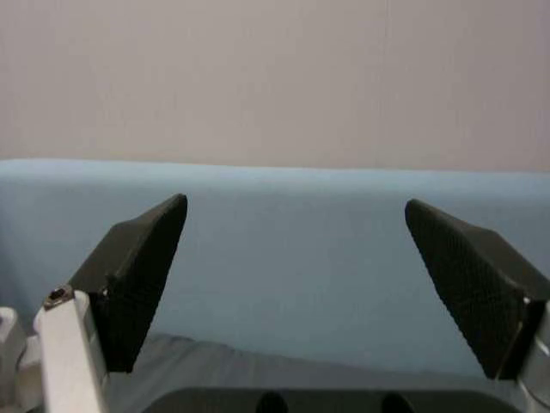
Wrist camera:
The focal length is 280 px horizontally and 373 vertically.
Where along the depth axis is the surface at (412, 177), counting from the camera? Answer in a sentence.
The surface at (412, 177) sits about 24.8 inches away.
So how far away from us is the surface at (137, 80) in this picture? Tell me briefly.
Somewhere near 31.9 inches.
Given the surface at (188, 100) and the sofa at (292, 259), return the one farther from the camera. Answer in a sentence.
The surface at (188, 100) is further away.
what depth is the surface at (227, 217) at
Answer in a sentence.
Its depth is about 28.2 inches.
